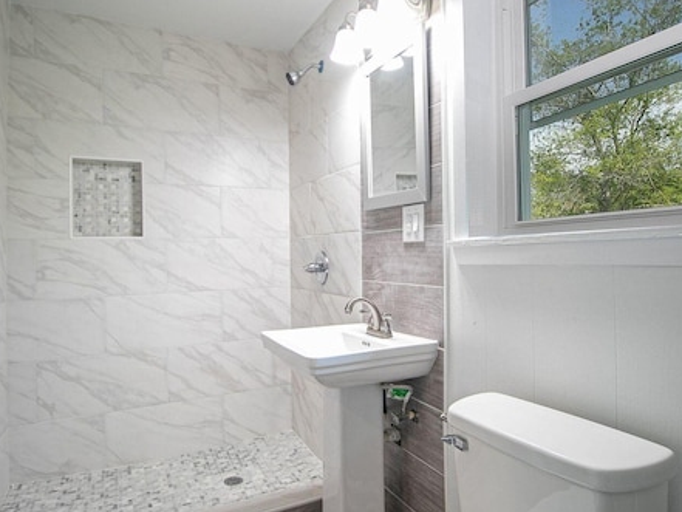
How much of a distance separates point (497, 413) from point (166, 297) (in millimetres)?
1986

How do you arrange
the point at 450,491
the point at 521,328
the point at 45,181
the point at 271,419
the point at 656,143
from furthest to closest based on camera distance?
the point at 271,419, the point at 45,181, the point at 450,491, the point at 521,328, the point at 656,143

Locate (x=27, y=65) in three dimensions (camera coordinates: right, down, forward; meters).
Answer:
(-1.53, -0.93, 2.22)

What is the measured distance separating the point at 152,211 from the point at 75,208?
1.21ft

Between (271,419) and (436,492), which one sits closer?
(436,492)

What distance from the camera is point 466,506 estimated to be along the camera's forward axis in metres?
0.97

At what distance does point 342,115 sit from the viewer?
6.69 feet

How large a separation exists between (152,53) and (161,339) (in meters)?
1.57

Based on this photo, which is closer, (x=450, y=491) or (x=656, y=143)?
(x=656, y=143)

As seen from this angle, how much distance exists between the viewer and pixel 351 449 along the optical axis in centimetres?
145

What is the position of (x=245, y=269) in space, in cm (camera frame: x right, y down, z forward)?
(-56, 8, 260)

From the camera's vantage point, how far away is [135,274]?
2.39m

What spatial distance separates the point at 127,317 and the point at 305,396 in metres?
1.05

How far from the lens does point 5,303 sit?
217 centimetres

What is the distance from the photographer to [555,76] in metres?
1.13

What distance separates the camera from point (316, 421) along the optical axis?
7.68ft

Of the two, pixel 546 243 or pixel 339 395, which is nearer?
pixel 546 243

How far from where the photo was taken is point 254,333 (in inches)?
103

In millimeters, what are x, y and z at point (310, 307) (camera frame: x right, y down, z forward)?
(-166, 283, 2416)

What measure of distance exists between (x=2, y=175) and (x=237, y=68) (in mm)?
1305

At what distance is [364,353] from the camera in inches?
51.3

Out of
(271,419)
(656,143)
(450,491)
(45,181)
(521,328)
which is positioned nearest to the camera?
(656,143)

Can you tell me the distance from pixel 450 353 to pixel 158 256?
5.74 ft
